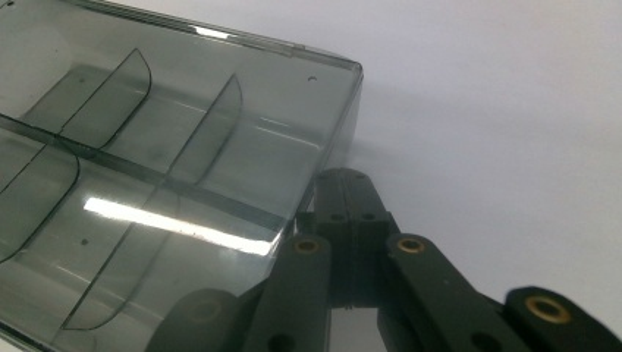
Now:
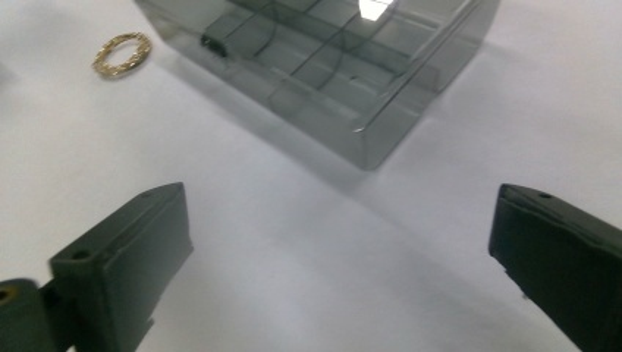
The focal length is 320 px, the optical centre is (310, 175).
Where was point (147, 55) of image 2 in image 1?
out of view
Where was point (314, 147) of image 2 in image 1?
out of view
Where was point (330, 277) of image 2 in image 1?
out of view
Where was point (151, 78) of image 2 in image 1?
out of view
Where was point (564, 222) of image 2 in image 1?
on the gripper
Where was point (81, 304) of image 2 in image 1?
on the gripper
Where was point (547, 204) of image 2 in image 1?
on the gripper
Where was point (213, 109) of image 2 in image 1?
out of view
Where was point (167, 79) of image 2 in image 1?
out of view
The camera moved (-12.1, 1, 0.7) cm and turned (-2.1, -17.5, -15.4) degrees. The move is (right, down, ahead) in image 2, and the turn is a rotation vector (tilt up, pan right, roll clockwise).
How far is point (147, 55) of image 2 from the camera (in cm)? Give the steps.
In image 1: out of view, so can't triangulate
Estimated depth ≈ 24.7 cm
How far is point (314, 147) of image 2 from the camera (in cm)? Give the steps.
In image 1: out of view, so can't triangulate
Estimated depth ≈ 17.7 cm
